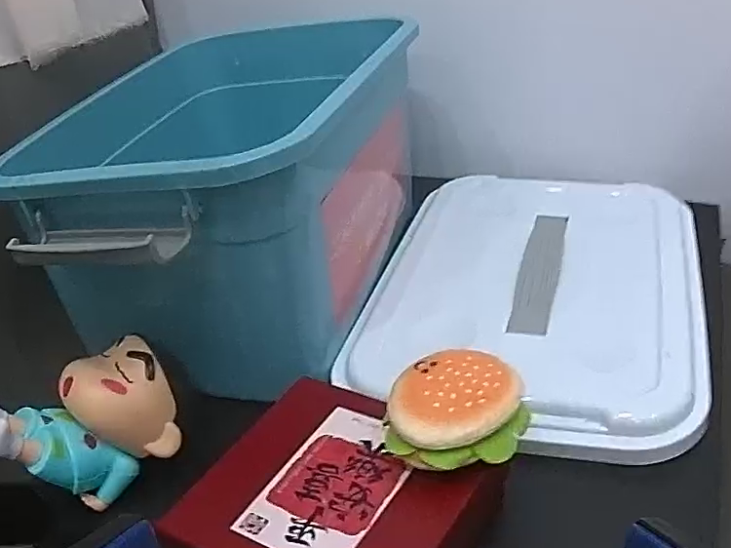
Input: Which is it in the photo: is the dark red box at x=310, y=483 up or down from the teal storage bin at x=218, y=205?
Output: Down.
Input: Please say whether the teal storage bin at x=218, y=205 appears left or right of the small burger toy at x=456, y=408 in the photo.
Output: Left.
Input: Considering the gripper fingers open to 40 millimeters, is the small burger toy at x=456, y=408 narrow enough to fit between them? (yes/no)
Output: No.
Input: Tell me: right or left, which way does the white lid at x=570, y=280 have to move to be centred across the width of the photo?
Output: Left.
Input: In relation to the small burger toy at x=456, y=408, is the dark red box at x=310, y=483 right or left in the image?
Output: Left.
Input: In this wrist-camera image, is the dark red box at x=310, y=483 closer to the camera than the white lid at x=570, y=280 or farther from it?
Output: Closer.
